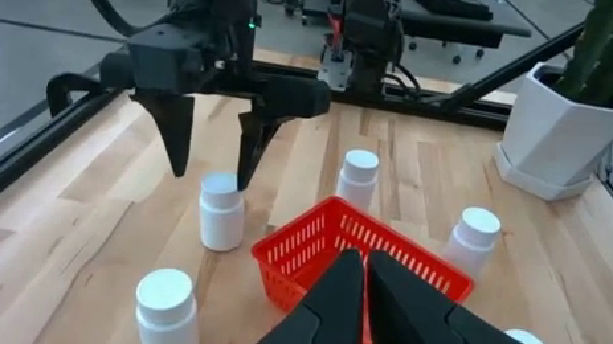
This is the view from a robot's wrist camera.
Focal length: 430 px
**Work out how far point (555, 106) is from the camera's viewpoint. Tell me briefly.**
The camera is 489mm from point (555, 106).

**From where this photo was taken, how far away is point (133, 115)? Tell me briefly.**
Point (133, 115) sits about 606mm away.

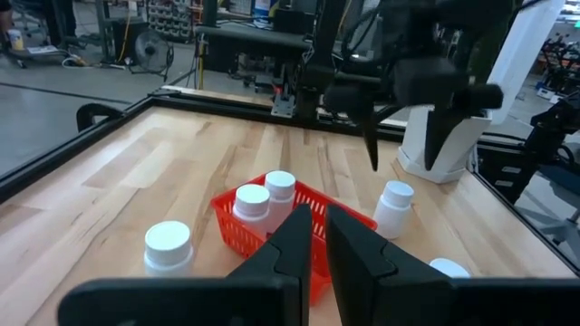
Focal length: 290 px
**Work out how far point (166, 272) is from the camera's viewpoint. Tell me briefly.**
The camera is 239mm from point (166, 272).

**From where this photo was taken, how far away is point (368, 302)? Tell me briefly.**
Point (368, 302) sits about 61mm away.

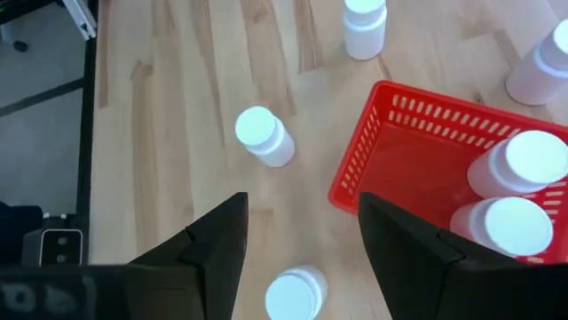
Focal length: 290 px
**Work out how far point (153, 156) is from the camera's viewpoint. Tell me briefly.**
The camera is 349mm from point (153, 156).

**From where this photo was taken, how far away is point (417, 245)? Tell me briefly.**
Point (417, 245) sits about 70mm away.

